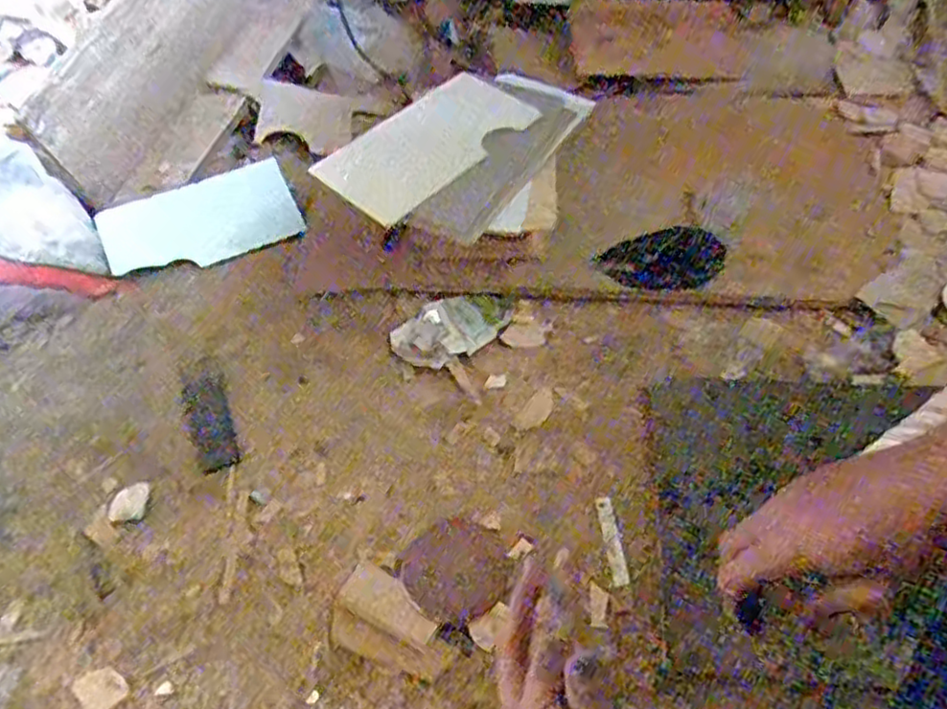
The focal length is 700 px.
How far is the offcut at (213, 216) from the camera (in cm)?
93.1
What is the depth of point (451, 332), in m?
0.81
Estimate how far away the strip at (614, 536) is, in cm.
66.7
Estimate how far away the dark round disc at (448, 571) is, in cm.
65.8
